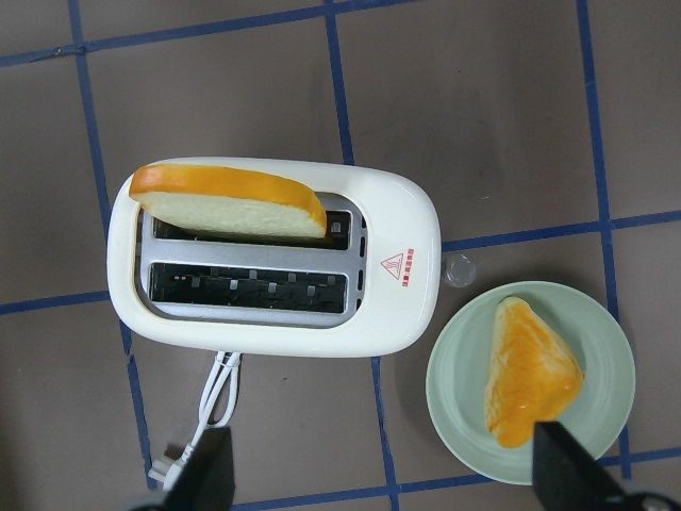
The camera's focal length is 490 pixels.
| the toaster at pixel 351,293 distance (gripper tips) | 169 millimetres |
